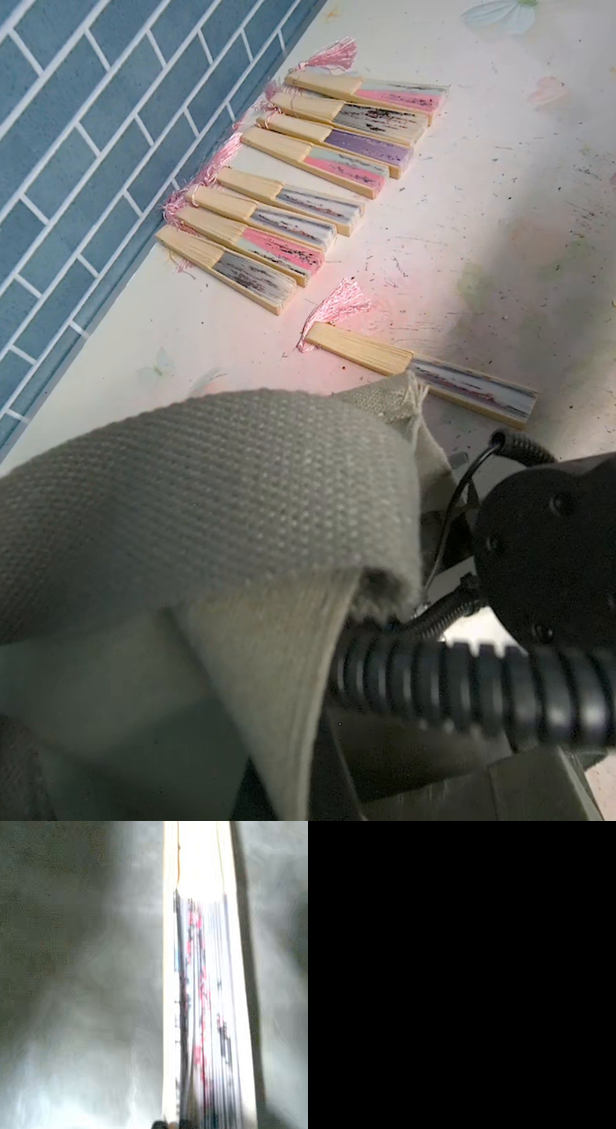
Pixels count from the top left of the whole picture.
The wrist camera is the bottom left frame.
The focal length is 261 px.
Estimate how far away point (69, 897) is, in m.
0.134
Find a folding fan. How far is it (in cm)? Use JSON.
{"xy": [209, 1003], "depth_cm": 11.0}
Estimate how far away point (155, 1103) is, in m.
0.105
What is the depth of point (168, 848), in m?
0.129
